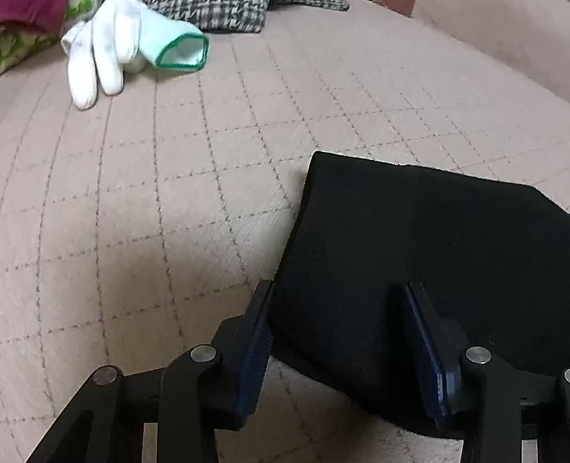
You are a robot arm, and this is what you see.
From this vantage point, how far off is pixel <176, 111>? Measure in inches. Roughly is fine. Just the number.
8
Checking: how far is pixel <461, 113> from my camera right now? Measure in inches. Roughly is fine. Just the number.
11
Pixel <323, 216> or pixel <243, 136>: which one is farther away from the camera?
pixel <243, 136>
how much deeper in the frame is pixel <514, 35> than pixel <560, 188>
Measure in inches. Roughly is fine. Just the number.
7
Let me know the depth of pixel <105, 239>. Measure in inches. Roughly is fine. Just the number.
6
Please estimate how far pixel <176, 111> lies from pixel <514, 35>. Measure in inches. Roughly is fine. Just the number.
22
